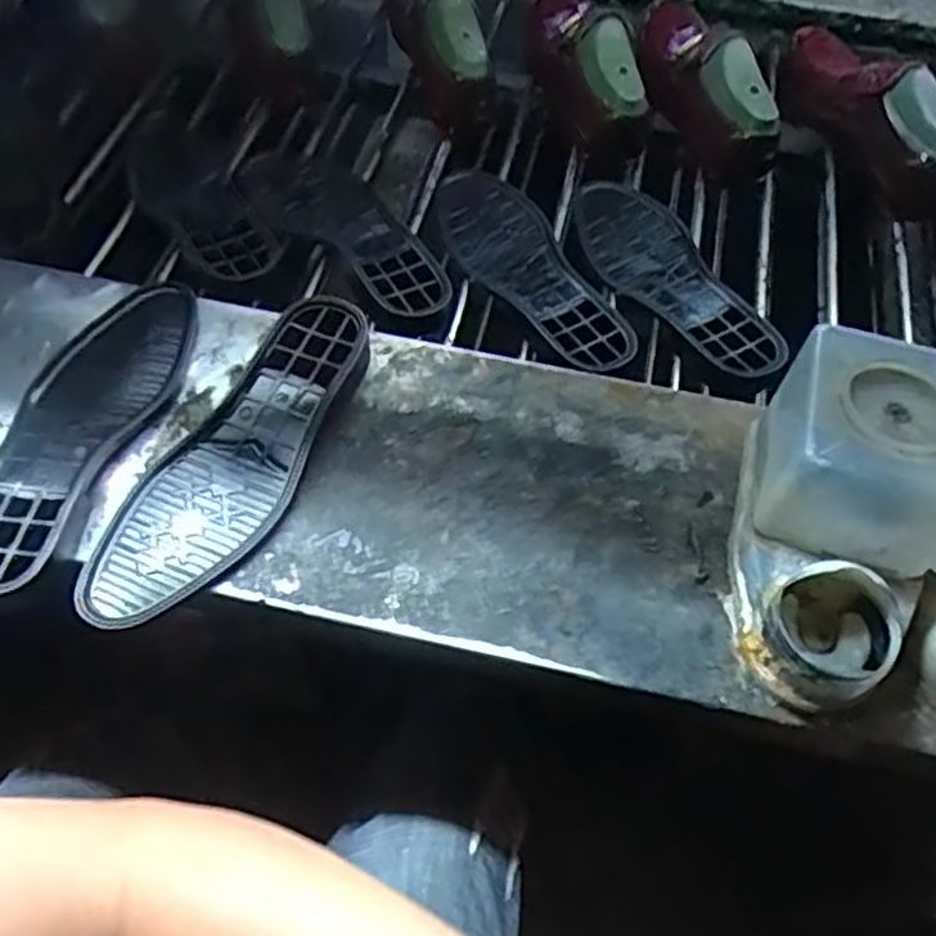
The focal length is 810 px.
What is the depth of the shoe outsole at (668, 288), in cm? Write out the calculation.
Endpoints: (580, 186), (770, 376)
True span ≈ 23.9 cm
Apparent span = √((770 − 580)² + (376 − 186)²) = 269 px
Depth = focal length × true span / apparent span = 810 × 23.9 / 269 = 72.0 cm
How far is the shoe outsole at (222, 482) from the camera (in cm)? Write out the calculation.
Endpoints: (363, 312), (94, 628)
True span ≈ 27.6 cm
Apparent span = √((363 − 94)² + (628 − 312)²) = 415 px
Depth = focal length × true span / apparent span = 810 × 27.6 / 415 = 53.9 cm
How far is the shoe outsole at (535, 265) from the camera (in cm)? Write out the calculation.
Endpoints: (450, 175), (602, 372)
True span ≈ 21.3 cm
Apparent span = √((602 − 450)² + (372 − 175)²) = 249 px
Depth = focal length × true span / apparent span = 810 × 21.3 / 249 = 69.3 cm
